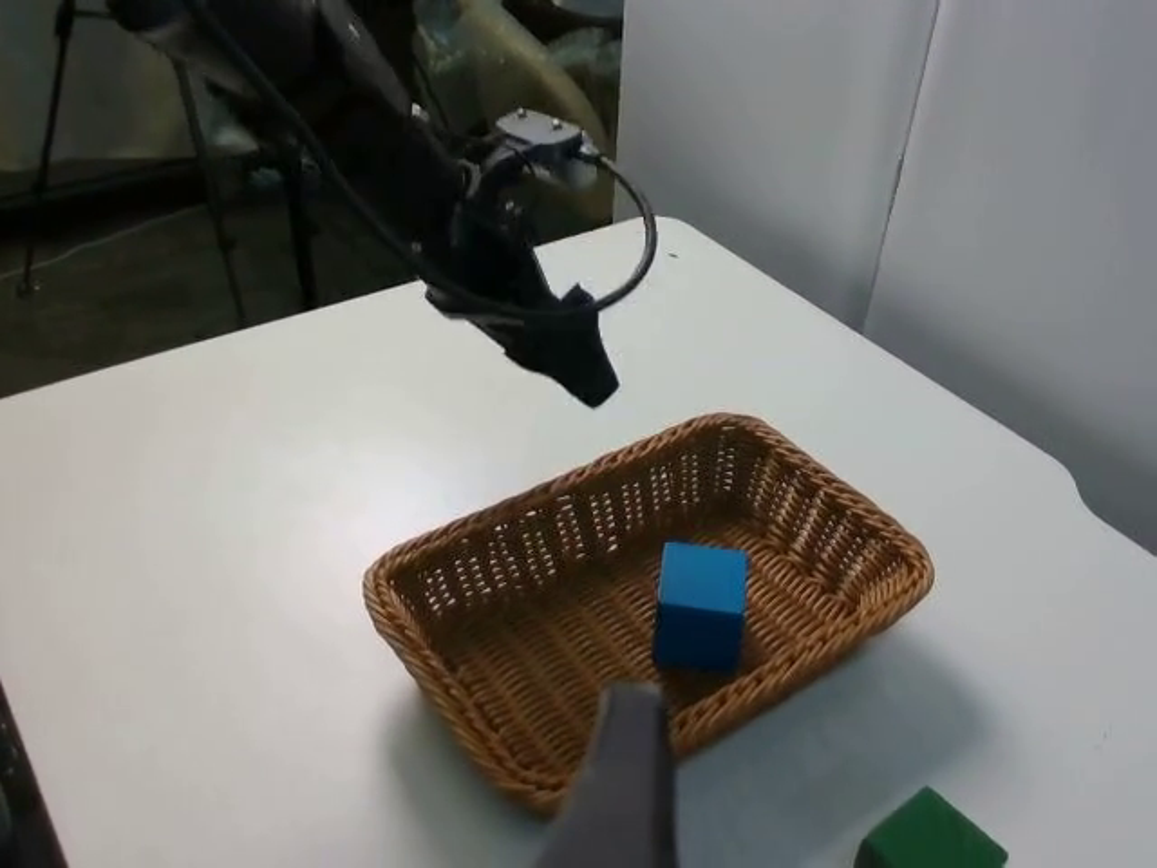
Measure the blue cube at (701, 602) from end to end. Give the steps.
Real size ≈ 7.0 cm
Endpoints: (695, 667), (706, 549)
Apparent size = √((706 - 695)² + (667 - 549)²) = 119 px
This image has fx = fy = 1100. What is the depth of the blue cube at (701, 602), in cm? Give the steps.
Distance = focal length × real size / apparent size = 1100 × 7.0 / 119 = 64.7 cm
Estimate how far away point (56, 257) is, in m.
2.534
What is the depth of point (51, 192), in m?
2.637
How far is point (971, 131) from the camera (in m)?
0.864
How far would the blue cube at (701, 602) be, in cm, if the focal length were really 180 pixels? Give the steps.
Distance = focal length × real size / apparent size = 180 × 7.0 / 119 = 10.6 cm
